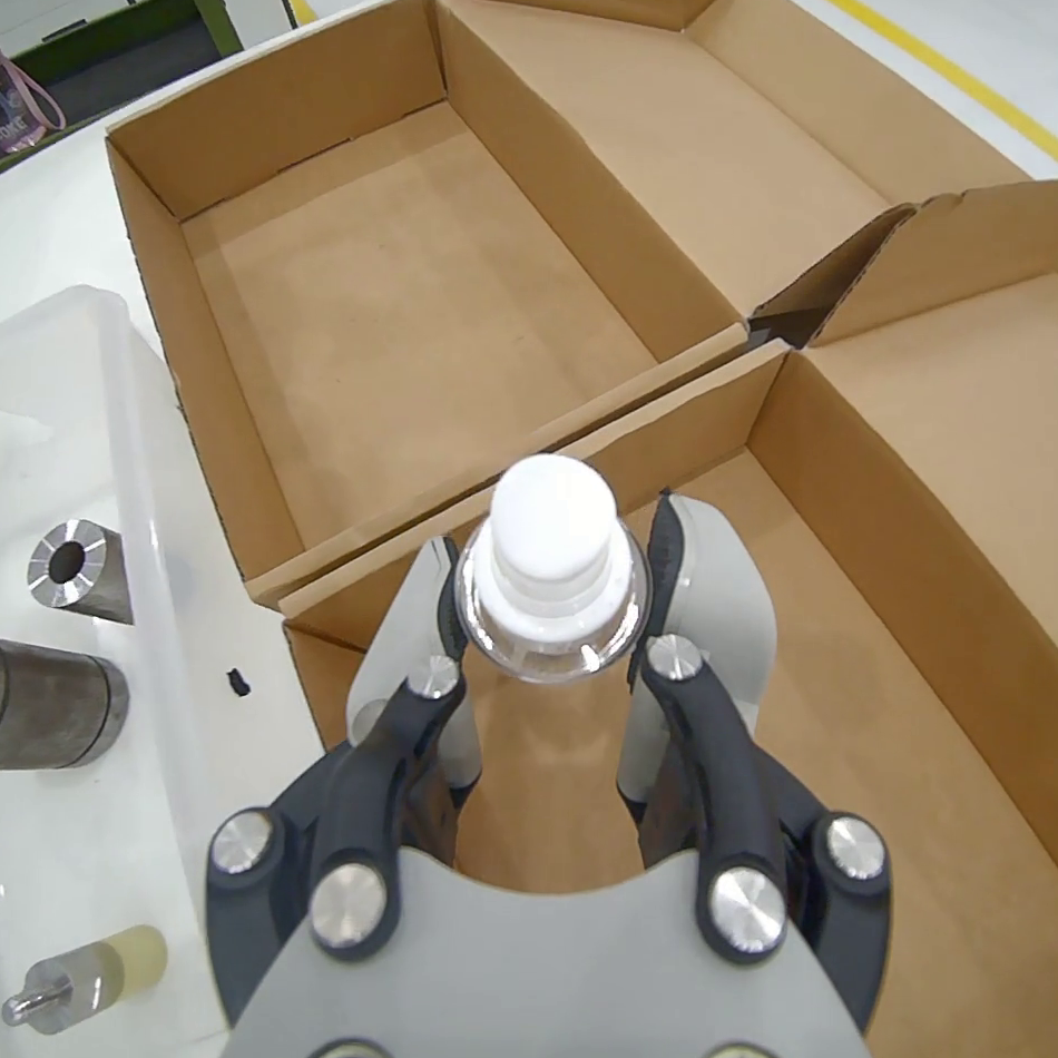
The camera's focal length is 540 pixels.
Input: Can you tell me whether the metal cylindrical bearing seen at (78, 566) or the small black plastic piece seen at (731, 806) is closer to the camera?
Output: the small black plastic piece
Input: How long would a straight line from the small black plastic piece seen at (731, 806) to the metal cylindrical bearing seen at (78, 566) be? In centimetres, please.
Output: 27.6 cm
